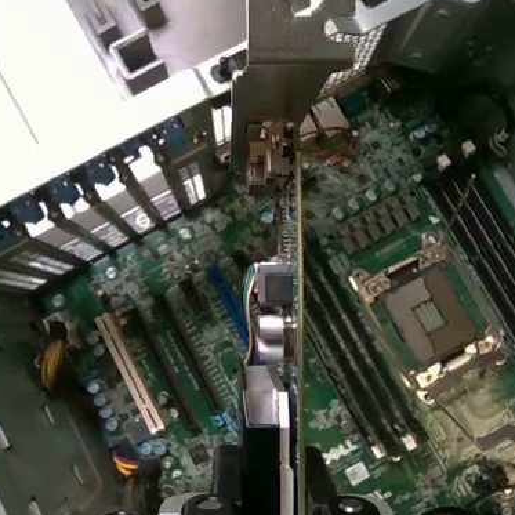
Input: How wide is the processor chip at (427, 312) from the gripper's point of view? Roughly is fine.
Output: The processor chip at (427, 312): about 2in.
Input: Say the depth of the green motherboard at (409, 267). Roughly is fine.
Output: About 15in.
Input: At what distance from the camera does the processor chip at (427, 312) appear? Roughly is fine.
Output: 15in.
